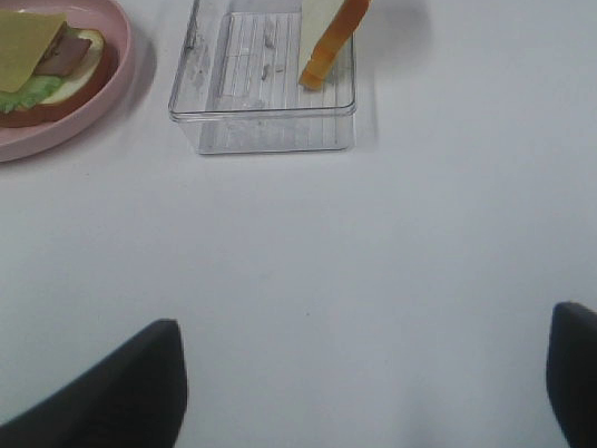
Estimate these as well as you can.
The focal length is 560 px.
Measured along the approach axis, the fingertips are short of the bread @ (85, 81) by 14.0 inches.
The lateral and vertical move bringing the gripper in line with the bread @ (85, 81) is 8.2 inches left and 0.2 inches up.
